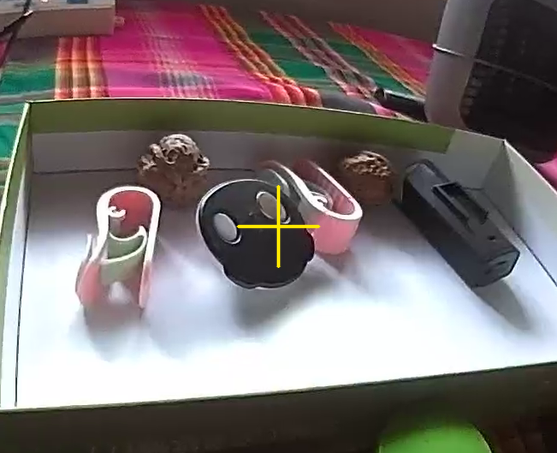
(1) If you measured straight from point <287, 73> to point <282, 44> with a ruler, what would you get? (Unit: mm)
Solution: 77 millimeters
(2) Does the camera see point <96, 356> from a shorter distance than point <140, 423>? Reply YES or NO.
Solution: NO
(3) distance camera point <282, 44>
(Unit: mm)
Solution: 440 millimeters
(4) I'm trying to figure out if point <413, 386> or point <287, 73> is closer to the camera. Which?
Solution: point <413, 386>
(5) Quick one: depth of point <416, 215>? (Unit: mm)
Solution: 238 millimeters
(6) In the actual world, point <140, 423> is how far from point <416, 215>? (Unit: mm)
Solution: 172 millimeters
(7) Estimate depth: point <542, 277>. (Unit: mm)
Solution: 238 millimeters
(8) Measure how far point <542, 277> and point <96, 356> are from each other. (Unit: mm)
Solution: 208 millimeters
